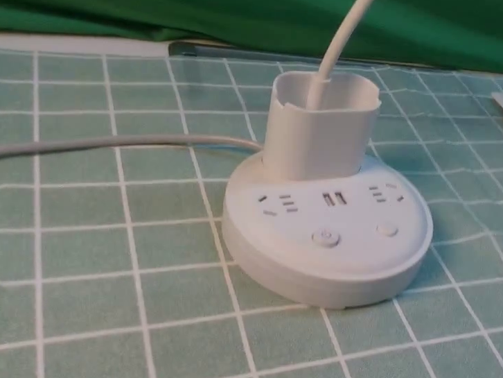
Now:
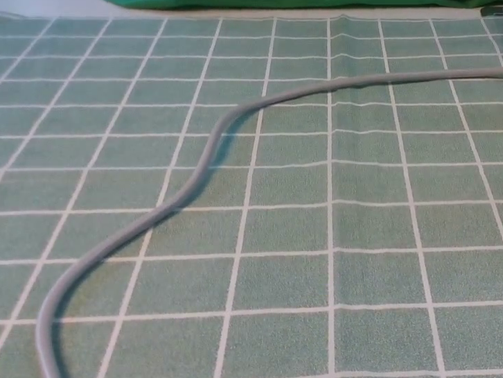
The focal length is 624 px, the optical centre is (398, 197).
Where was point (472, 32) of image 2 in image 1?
[154, 78]
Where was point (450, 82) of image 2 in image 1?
[117, 151]
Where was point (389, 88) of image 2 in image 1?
[35, 160]
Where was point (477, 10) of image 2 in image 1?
[164, 46]
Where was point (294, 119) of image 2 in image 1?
out of view
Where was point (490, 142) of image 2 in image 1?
[154, 239]
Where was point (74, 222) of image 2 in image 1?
out of view
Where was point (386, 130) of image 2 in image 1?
[20, 227]
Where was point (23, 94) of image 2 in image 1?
out of view
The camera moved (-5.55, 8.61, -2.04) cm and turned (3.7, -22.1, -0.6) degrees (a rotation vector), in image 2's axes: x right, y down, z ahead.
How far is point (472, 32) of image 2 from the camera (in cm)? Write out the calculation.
In image 1: (154, 78)
Lens distortion: small
Corrected for the turn = (154, 78) rotated by (-3.7, 22.1, 0.6) degrees = (408, 125)
Shift in y = 125 - 32 = 93 px
Pixels from centre = 125 - 197 = -72 px
Depth = (focal length * move down - pixels from centre * move ahead) / shift = (624 * 8.61 - (-72) * (-2.04)) / 93 = (5372.64 - 146.88) / 93 = 5225.76 / 93 = 56.2 cm
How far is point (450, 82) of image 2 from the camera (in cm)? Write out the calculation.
In image 1: (117, 151)
Lens distortion: small
Corrected for the turn = (117, 151) rotated by (-3.7, 22.1, 0.6) degrees = (375, 193)
Shift in y = 193 - 82 = 111 px
Pixels from centre = 193 - 197 = -4 px
Depth = (focal length * move down - pixels from centre * move ahead) / shift = (624 * 8.61 - (-4) * (-2.04)) / 111 = (5372.64 - 8.16) / 111 = 5364.48 / 111 = 48.3 cm
